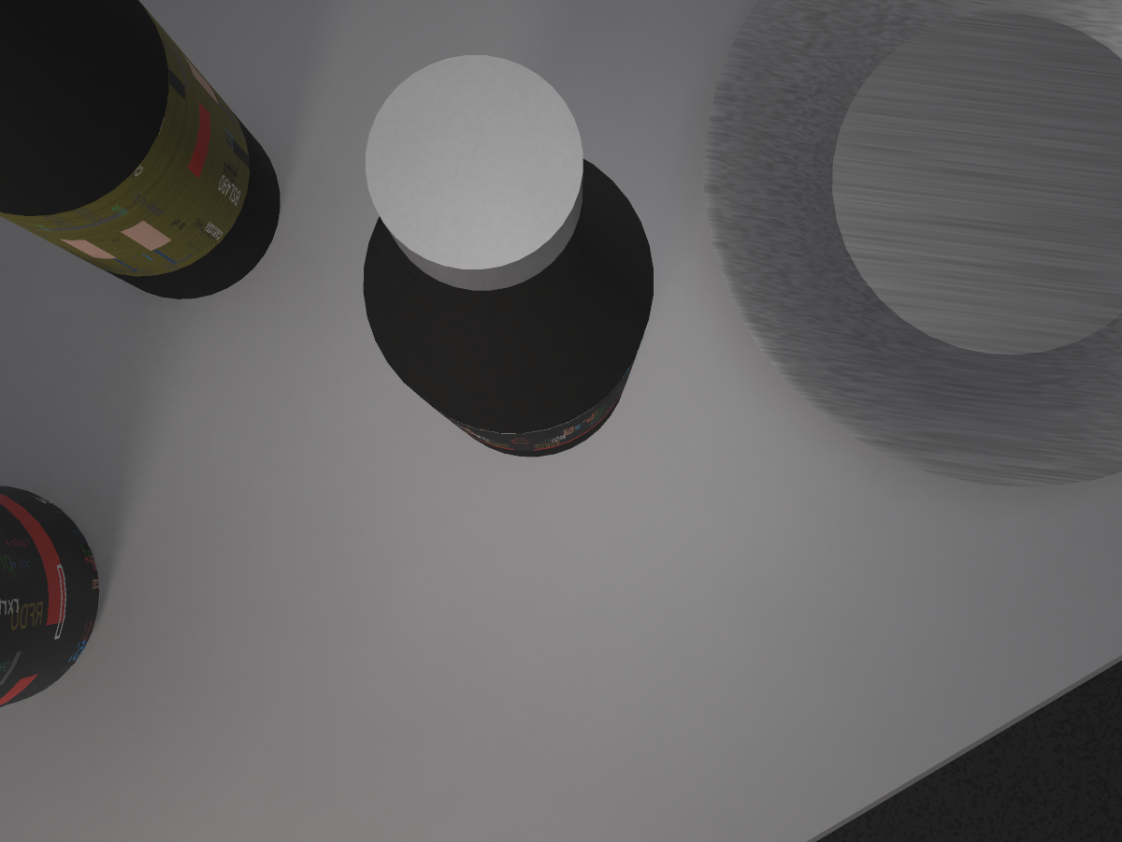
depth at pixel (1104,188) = 41.4 cm
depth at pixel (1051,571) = 40.9 cm
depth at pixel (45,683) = 39.5 cm
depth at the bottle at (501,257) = 18.4 cm
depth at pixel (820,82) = 41.2 cm
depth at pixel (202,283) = 40.3 cm
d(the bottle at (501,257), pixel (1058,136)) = 28.9 cm
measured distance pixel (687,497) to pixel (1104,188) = 15.9 cm
